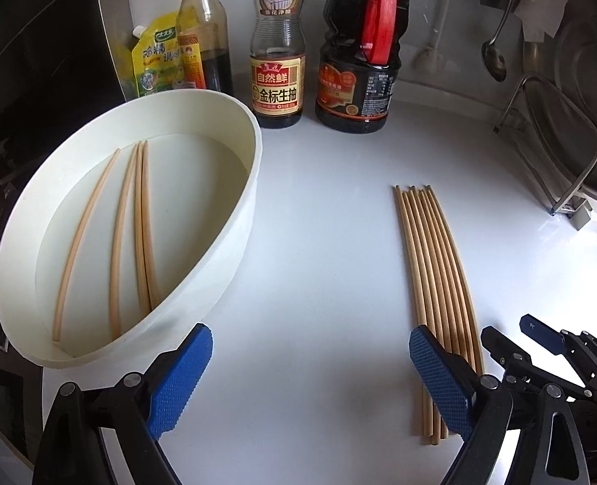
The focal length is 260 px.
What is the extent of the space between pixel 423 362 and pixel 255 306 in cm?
13.4

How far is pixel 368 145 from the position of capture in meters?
0.306

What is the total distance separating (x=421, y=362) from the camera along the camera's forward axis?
9.2cm

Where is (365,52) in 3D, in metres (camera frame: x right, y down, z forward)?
(0.071, -0.212, 0.226)

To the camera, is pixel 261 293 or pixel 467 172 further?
pixel 467 172

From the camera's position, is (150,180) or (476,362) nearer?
(476,362)

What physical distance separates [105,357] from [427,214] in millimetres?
286

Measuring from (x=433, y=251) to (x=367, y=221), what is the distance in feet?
0.226

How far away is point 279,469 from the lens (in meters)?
0.126

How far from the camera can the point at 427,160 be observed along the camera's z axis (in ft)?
0.980

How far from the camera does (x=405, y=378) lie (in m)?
0.162

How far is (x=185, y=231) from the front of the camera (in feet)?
0.657

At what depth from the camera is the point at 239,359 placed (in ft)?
0.560

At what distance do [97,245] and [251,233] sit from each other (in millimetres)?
152

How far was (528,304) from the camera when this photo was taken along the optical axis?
19.1 centimetres

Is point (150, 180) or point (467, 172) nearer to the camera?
point (150, 180)

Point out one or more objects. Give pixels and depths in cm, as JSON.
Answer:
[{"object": "white bowl", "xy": [243, 209], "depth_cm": 14.2}]

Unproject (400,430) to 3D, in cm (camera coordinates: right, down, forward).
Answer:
(7.2, 13.4, 14.0)
